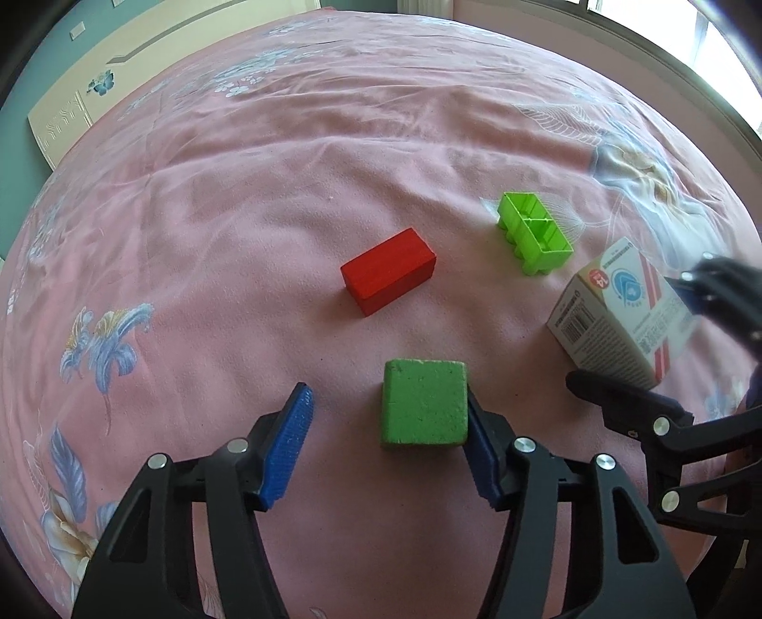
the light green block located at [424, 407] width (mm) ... 28
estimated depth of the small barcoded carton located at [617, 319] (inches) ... 3.2
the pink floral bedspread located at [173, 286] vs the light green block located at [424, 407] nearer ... light green block
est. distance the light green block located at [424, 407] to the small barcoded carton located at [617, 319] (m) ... 0.079
